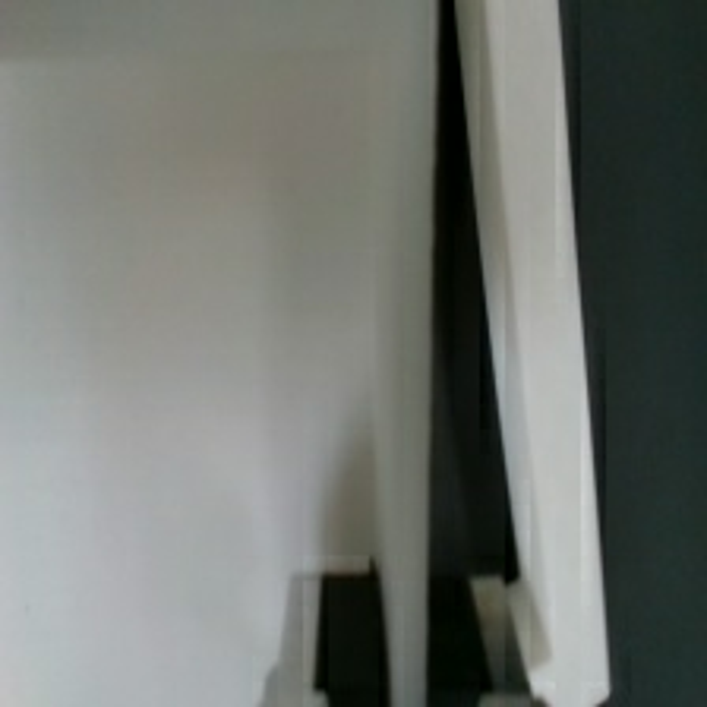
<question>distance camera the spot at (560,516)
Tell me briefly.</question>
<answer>The depth at the spot at (560,516) is 17.1 centimeters.</answer>
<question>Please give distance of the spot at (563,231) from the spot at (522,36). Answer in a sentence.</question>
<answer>The estimated distance from the spot at (522,36) to the spot at (563,231) is 3.5 centimeters.</answer>
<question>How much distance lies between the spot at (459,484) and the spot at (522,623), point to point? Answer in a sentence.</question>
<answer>The straight-line distance between the spot at (459,484) and the spot at (522,623) is 3.8 centimeters.</answer>
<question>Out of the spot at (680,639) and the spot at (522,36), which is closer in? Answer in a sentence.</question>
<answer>Of the spot at (680,639) and the spot at (522,36), the one in front from the camera's view is the spot at (522,36).</answer>
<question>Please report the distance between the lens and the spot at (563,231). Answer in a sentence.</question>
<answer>The distance from the camera to the spot at (563,231) comes out to 15.1 centimeters.</answer>
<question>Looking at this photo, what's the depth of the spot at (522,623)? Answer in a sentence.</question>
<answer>The distance from the camera to the spot at (522,623) is 19.5 centimeters.</answer>
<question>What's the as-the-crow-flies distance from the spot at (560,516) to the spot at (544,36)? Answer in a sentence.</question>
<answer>The Euclidean distance from the spot at (560,516) to the spot at (544,36) measures 8.9 centimeters.</answer>
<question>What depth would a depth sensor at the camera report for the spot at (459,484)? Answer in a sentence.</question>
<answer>From the viewpoint of this photo, the spot at (459,484) is 19.9 centimeters away.</answer>
